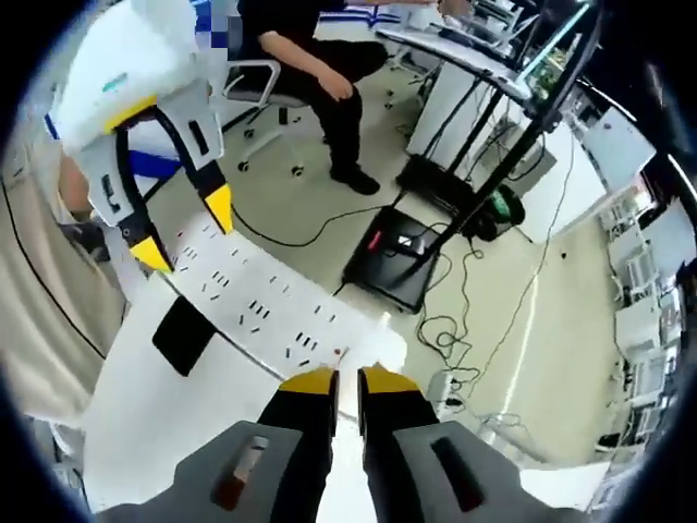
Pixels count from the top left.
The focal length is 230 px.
The camera depth at the point at (258, 194) is 1110mm.
The depth of the point at (521, 231) minus the depth of the point at (496, 283) comes out to 206mm.
The distance from the camera to the point at (313, 208) is 1121mm.
The camera sees the point at (295, 247) at a depth of 1026mm.
In this image, the depth of the point at (283, 160) is roughly 1230mm.
